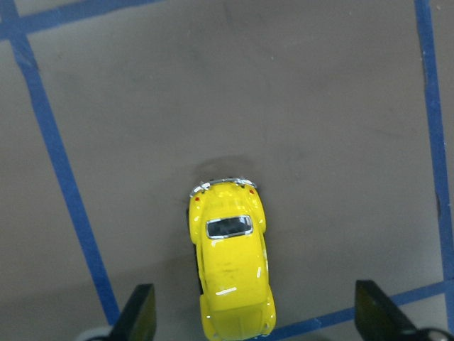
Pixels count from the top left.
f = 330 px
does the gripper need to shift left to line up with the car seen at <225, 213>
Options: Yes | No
Yes
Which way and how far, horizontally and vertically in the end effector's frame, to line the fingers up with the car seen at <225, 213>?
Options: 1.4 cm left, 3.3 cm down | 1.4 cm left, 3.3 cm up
1.4 cm left, 3.3 cm up
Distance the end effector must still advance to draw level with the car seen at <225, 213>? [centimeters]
2.7 cm
